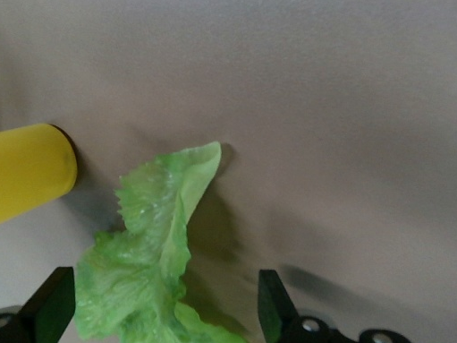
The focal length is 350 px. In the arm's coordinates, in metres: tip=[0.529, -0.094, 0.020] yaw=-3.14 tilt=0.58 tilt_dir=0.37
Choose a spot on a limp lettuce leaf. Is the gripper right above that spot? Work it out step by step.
Limp lettuce leaf: pixel (131, 288)
Spot straight below the gripper: (169, 279)
Gap right in the picture ≈ -0.024 m
Gap up in the picture ≈ -0.014 m
Picture right, in the arm's axes = (cos(yaw), sin(yaw)) = (cos(-3.14), sin(-3.14)) = (-1.000, -0.002)
Picture up, in the arm's axes = (-sin(yaw), cos(yaw)) = (0.002, -1.000)
Move = gap right · picture right + gap up · picture up = -0.024 · (-1.000, -0.002) + (-0.014) · (0.002, -1.000) = (0.024, 0.014) m
Target = tip + move = (0.529, -0.094) + (0.024, 0.014) = (0.553, -0.080) m
Length of the move = √(0.024² + 0.014²) = 0.028 m
Lined up (within 0.02 m)? 0.028 ≥ 0.02, so no
